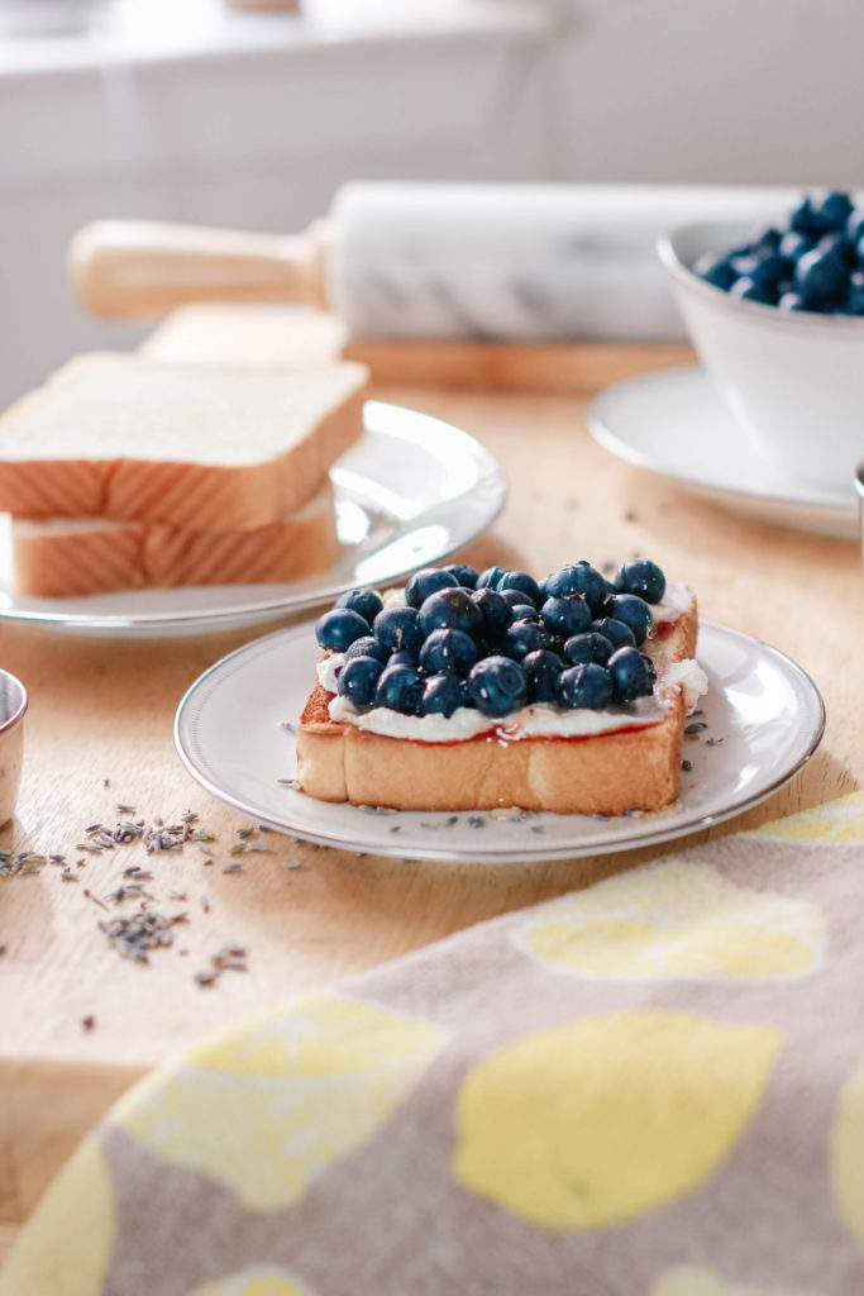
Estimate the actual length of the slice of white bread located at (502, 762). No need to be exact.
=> I make the slice of white bread located at (502, 762) about 10 cm.
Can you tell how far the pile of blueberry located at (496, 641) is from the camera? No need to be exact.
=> Somewhere near 63 cm.
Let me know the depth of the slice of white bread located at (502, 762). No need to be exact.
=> Looks like 62 cm.
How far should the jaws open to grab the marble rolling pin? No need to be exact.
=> Something like 7 cm.
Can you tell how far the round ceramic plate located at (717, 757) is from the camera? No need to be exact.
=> Close to 64 cm.
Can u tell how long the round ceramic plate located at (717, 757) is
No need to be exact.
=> 18 cm end to end.
